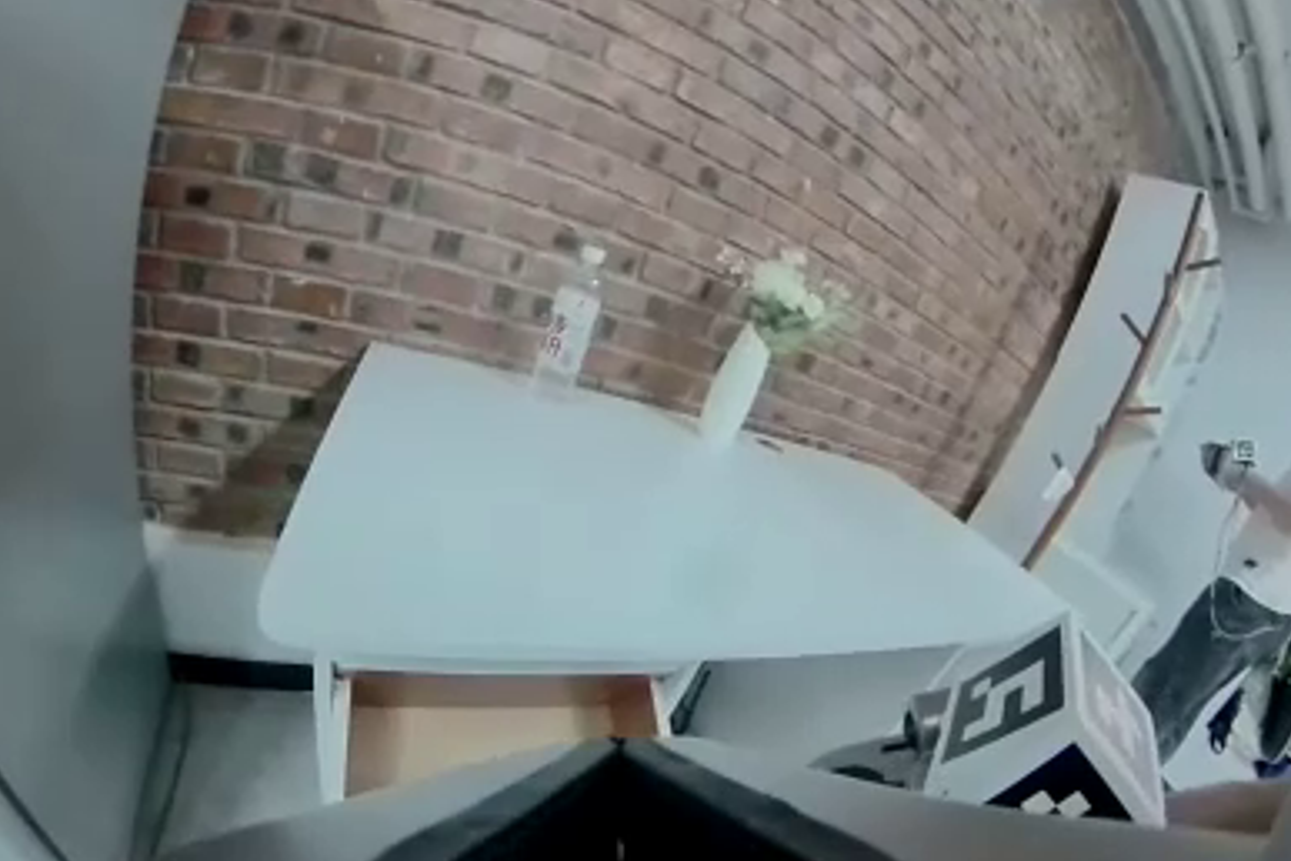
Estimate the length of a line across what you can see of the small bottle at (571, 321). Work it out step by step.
True size ≈ 21.0 cm
Edges: (552, 388), (594, 244)
Apparent size = √((594 - 552)² + (388 - 244)²) = 150 px
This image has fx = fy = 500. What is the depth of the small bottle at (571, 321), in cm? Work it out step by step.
Depth = focal length × true size / apparent size = 500 × 21.0 / 150 = 70.0 cm
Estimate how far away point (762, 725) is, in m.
0.950
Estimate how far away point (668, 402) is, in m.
0.940
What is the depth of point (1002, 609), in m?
0.630
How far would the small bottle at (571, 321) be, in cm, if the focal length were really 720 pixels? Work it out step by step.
Depth = focal length × true size / apparent size = 720 × 21.0 / 150 = 100.8 cm
